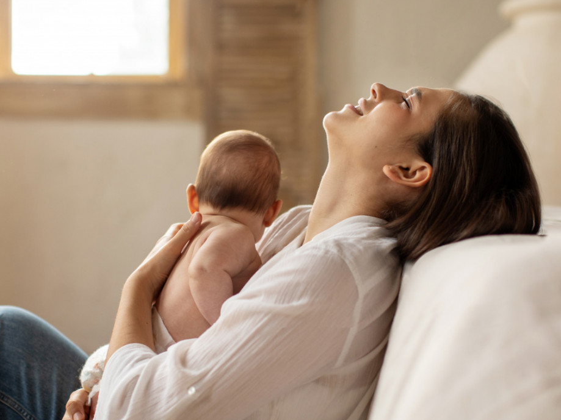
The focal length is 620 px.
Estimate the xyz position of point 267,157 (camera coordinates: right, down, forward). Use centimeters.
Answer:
(-2, -10, 114)

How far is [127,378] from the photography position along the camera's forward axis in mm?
713

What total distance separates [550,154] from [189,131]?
1421mm

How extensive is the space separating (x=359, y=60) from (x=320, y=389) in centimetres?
221

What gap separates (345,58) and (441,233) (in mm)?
2056

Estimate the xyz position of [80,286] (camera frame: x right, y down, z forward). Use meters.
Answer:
(-0.85, 0.32, 2.63)

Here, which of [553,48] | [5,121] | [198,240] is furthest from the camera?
[5,121]

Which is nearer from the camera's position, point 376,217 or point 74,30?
point 376,217

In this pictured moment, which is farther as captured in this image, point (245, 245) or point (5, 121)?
point (5, 121)

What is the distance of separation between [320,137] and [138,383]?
2.05 meters

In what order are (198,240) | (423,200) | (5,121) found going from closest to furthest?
(423,200) → (198,240) → (5,121)

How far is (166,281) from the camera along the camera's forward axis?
1037mm

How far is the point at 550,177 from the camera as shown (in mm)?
2145

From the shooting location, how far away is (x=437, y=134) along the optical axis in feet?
2.90

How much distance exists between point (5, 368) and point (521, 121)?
1.82 metres

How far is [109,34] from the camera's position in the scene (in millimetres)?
2789

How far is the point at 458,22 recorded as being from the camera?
9.05ft

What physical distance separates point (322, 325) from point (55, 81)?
2305mm

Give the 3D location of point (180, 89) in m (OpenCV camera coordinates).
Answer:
(-0.42, -0.50, 2.61)

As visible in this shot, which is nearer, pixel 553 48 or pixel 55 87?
pixel 553 48

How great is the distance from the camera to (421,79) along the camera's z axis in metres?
2.75

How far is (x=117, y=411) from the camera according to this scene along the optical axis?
2.29ft

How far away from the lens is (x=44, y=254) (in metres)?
2.61
